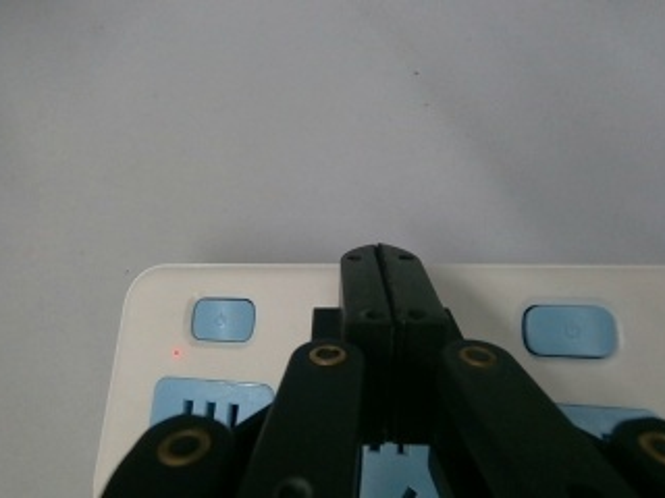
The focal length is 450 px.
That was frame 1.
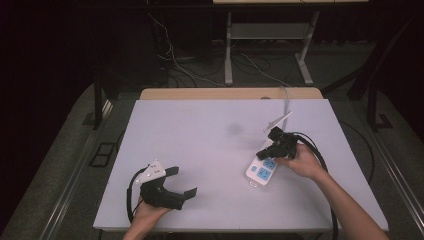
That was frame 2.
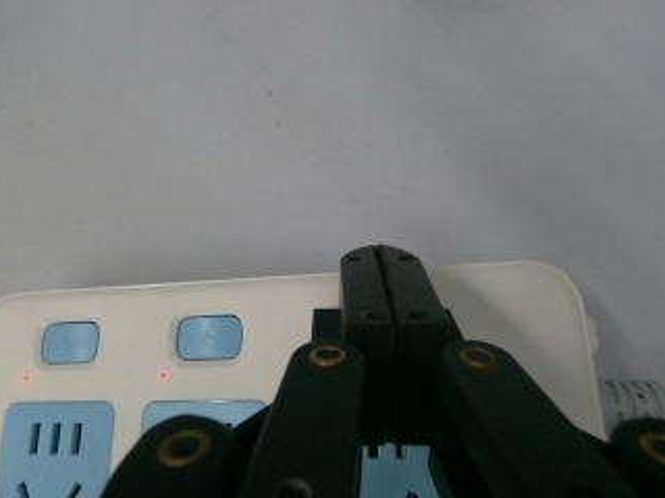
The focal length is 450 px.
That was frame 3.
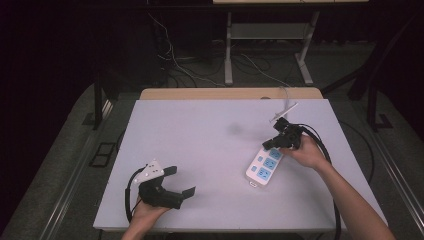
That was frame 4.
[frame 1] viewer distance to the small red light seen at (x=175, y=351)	5 in
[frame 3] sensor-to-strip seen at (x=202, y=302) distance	5 in
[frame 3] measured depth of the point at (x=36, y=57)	8 in
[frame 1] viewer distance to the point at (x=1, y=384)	7 in
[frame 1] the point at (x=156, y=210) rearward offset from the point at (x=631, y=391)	3 in
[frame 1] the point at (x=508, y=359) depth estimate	3 in
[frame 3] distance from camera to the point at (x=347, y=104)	6 in
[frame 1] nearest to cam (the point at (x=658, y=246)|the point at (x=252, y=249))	the point at (x=658, y=246)
